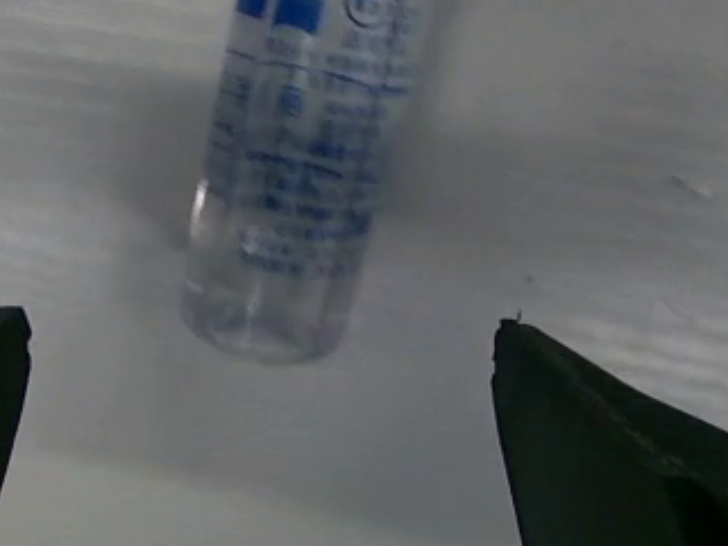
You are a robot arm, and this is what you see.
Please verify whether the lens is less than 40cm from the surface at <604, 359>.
yes
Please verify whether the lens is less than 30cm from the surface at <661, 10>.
yes
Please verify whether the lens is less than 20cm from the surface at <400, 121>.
yes
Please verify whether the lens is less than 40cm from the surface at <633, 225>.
yes
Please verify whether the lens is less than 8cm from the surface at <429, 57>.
no
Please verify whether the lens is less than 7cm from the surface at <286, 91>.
no
